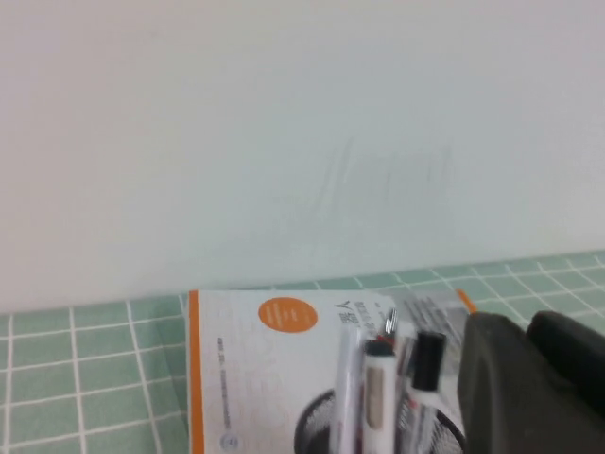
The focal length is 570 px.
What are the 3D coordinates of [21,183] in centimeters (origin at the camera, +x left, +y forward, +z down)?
(22.0, 46.1, -4.0)

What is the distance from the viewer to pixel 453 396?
1.453 ft

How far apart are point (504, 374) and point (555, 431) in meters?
0.018

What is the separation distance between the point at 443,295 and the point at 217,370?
0.843 ft

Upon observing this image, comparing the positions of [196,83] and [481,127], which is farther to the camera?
[481,127]

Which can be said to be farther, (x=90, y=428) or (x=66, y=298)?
(x=66, y=298)

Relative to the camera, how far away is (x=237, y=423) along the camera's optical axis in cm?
39.4

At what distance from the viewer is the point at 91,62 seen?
1.398 feet

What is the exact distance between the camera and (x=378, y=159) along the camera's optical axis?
564 millimetres

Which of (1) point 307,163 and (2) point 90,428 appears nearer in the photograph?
(2) point 90,428

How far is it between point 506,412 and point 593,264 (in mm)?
763

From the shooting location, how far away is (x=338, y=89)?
1.666 feet

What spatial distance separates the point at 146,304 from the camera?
56.3 cm

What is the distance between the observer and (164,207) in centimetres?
51.8

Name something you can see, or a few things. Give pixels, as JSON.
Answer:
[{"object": "white pen", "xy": [347, 383]}]

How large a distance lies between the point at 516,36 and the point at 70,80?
396mm

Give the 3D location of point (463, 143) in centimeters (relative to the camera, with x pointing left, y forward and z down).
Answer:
(-17.1, 58.8, -9.3)

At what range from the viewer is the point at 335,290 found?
0.554 meters
